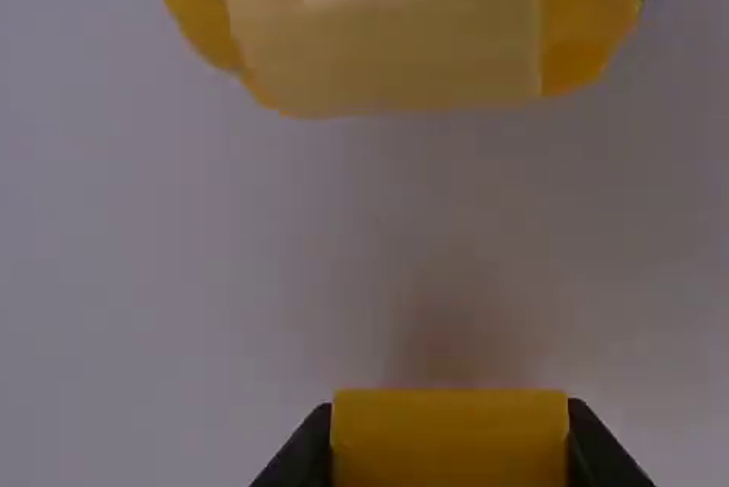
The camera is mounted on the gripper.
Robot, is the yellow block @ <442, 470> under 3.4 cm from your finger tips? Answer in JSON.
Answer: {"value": true}
